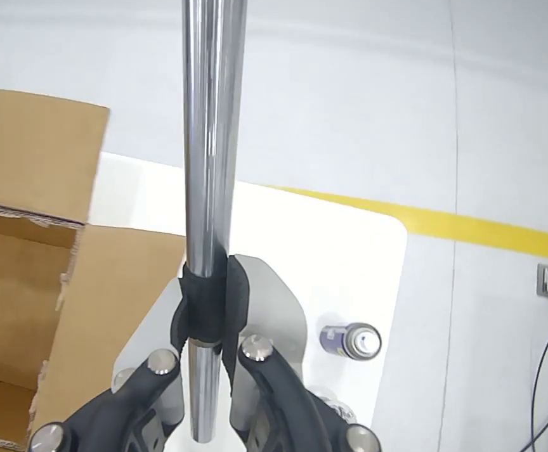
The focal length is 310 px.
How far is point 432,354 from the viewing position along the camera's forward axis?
970 mm

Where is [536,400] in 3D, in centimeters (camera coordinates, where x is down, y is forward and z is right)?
(56.1, 100.7, 84.9)

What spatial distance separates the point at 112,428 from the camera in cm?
5.8

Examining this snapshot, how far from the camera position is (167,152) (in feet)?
3.60

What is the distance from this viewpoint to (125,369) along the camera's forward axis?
76 mm

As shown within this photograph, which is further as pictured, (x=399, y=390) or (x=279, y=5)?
(x=279, y=5)

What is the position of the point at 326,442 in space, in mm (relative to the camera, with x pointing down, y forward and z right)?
(46, 62, 11)

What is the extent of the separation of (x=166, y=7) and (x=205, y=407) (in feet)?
5.31

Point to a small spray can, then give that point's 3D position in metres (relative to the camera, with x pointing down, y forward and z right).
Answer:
(350, 339), at (0.129, 0.346, 0.085)

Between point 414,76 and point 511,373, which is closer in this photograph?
point 511,373

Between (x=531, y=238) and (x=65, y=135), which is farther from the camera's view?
(x=531, y=238)

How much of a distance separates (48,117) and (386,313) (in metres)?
0.48

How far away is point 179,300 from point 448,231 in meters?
1.21

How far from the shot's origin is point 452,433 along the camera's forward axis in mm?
912

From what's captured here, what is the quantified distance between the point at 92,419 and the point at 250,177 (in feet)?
3.44

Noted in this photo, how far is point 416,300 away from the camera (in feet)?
3.33

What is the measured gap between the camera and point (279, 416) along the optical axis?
6.6 centimetres

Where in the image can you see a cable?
[534, 387]

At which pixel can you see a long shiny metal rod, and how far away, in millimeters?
[210, 121], 88 millimeters

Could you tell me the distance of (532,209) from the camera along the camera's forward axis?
123.0cm
